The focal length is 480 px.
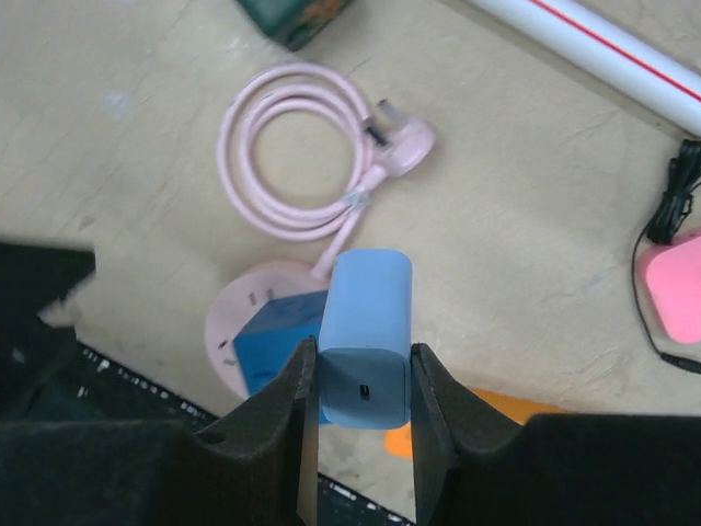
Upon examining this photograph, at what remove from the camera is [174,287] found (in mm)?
351

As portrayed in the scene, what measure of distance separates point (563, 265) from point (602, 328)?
5.2 cm

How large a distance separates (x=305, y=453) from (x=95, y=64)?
32.5cm

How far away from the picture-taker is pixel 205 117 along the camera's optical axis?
316 millimetres

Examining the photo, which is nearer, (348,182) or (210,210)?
(348,182)

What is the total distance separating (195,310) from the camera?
13.94 inches

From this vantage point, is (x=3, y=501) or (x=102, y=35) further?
(x=102, y=35)

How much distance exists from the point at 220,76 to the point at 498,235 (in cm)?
20.5

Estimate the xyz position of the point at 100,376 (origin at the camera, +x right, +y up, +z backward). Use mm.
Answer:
(-195, -89, -379)

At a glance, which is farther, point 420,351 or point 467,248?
point 467,248

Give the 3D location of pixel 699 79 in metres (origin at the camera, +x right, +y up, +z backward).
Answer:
(0.189, 0.099, -0.246)

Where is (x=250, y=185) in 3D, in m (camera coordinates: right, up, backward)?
(-0.065, 0.050, -0.315)

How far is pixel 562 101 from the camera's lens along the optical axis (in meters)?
0.279

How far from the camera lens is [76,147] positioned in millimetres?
335

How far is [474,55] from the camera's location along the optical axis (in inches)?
11.03

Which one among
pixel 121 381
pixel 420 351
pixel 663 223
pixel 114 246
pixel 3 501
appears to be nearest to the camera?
pixel 3 501

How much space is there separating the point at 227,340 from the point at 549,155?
0.239m

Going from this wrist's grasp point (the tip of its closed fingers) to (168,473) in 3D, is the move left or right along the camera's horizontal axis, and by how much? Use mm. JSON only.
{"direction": "left", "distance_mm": 20}

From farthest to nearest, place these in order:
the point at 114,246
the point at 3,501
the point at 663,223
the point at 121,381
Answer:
the point at 121,381, the point at 114,246, the point at 663,223, the point at 3,501

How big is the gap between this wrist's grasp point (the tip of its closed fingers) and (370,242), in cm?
17.7

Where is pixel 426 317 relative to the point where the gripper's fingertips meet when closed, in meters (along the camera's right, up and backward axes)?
(0.047, -0.009, -0.179)

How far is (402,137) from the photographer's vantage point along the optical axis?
0.267 m

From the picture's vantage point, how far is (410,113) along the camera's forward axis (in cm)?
29.4

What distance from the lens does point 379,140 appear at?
27.1 cm

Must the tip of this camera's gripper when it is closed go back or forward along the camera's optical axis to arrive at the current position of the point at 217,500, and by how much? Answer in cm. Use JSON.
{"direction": "back", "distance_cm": 9.9}

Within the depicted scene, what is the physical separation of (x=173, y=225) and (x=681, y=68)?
0.325 metres

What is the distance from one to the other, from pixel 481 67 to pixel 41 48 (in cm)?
28.5
